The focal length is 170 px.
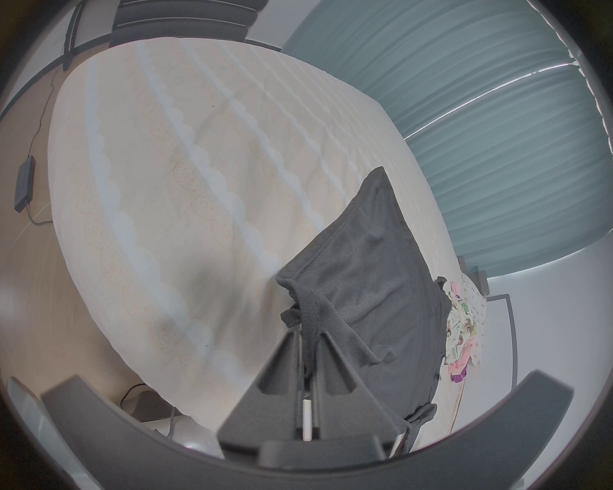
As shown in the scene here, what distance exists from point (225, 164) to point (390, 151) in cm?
59.8

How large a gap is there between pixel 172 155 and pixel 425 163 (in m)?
1.743

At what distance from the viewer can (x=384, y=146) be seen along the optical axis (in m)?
0.483

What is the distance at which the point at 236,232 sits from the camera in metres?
0.124

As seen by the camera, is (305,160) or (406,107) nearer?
(305,160)

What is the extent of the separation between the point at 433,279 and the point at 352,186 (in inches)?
16.53

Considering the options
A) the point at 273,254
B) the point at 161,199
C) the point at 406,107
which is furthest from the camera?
the point at 406,107

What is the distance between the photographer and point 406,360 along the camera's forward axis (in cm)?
21.3

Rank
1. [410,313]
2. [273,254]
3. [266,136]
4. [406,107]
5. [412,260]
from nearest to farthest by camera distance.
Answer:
1. [273,254]
2. [266,136]
3. [410,313]
4. [412,260]
5. [406,107]

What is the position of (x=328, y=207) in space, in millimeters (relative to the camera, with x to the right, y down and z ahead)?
(27, -46, 201)

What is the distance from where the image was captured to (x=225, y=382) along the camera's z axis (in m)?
0.091

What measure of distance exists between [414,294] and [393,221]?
5.90 inches

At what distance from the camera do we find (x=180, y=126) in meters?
0.108

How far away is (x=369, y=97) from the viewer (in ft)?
2.543

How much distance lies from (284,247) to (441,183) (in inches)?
68.03

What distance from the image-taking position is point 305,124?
0.735 ft

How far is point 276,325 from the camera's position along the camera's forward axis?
0.124 meters

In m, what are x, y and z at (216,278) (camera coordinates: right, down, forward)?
(-0.063, 0.024, 0.106)

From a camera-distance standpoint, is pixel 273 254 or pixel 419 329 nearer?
pixel 273 254

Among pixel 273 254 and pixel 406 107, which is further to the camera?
pixel 406 107

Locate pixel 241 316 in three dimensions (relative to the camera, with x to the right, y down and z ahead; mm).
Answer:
(-47, 52, 111)

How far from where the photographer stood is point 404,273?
26.7 centimetres

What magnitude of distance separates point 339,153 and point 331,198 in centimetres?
11.0
